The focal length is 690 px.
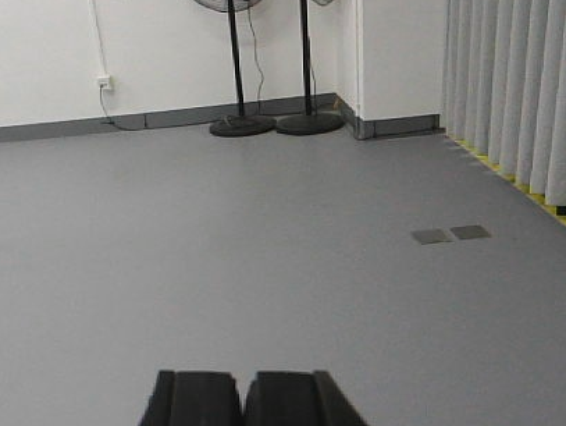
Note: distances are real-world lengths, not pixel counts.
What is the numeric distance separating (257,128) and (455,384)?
246.8 cm

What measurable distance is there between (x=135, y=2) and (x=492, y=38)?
2.043 metres

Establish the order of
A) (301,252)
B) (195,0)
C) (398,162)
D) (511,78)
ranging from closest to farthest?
(301,252) → (511,78) → (398,162) → (195,0)

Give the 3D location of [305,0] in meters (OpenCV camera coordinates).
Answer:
(0.117, -1.116, 3.711)

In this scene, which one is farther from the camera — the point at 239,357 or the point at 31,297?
the point at 31,297

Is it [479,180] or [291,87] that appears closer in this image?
[479,180]

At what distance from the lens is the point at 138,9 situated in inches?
155.20

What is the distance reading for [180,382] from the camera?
133 millimetres

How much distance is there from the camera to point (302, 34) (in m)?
3.749

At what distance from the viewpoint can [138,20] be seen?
396.3cm

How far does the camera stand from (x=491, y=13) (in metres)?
2.825

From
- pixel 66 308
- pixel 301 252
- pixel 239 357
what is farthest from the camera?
pixel 301 252

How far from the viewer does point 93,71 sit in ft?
13.206

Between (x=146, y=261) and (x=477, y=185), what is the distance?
135.0 centimetres

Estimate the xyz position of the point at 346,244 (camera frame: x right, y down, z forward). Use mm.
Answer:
(223, 110, 2400)

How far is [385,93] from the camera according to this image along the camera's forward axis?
3.505m

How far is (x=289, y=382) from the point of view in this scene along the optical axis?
133 millimetres

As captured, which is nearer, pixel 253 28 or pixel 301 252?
pixel 301 252

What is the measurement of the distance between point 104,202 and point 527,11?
5.997ft

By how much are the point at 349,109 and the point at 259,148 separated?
58.5 centimetres

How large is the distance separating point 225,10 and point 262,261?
2.066 metres

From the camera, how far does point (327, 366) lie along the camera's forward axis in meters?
1.676

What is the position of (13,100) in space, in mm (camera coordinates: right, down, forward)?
(-1585, -659, 4034)
